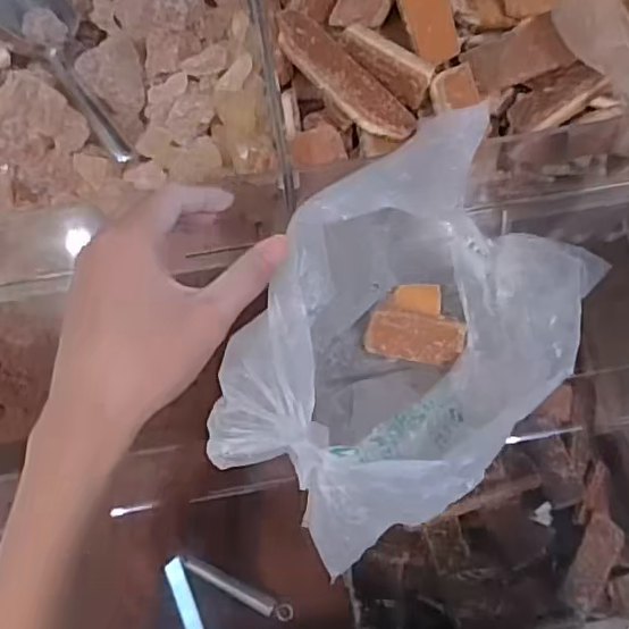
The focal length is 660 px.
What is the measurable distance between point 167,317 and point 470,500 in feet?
1.371

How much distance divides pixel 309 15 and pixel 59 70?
0.199 meters

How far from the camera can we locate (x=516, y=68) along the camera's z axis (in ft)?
1.681

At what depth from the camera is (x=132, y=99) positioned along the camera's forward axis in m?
0.493

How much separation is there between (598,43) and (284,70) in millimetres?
231

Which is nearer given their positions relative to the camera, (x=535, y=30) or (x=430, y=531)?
(x=535, y=30)

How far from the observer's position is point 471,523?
0.686m

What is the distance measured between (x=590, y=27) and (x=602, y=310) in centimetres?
39.0

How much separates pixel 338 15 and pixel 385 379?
11.76 inches

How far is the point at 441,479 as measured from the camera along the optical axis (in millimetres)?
400

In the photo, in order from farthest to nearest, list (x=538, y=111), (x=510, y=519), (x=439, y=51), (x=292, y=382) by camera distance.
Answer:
(x=510, y=519) > (x=439, y=51) > (x=538, y=111) > (x=292, y=382)

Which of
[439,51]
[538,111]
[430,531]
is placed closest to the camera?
[538,111]

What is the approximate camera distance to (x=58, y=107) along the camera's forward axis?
0.471m

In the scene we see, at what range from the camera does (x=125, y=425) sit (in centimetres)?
29.6

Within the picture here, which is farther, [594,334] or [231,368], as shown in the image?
[594,334]

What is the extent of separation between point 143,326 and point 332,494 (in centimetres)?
16.8

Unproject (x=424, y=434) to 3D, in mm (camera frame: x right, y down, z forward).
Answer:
(71, 77, 424)

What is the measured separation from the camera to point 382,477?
0.399 meters

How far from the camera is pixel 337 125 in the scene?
534mm

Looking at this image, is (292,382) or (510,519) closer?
(292,382)

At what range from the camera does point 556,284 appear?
1.614 feet

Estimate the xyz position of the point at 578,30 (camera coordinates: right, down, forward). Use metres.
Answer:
(0.184, -0.198, 0.458)

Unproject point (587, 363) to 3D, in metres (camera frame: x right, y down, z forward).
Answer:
(0.320, 0.058, 0.769)
